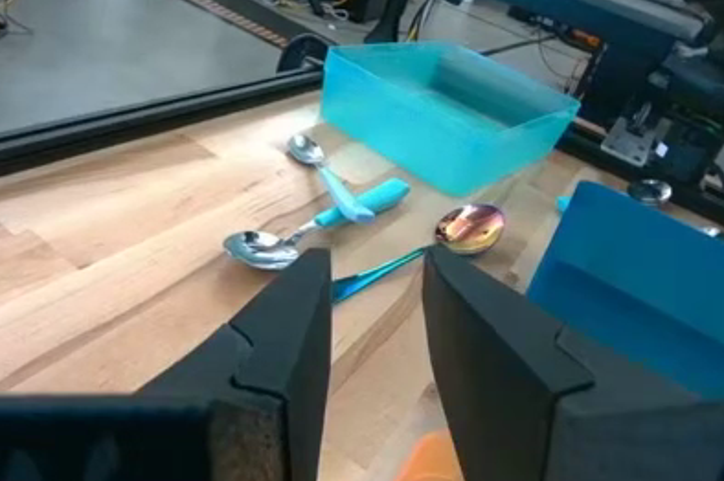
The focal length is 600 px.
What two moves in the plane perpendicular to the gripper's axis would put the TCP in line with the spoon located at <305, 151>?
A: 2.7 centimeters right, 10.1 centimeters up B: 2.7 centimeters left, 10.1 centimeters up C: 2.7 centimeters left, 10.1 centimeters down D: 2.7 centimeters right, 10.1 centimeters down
C
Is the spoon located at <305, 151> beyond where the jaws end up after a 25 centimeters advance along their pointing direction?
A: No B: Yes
B
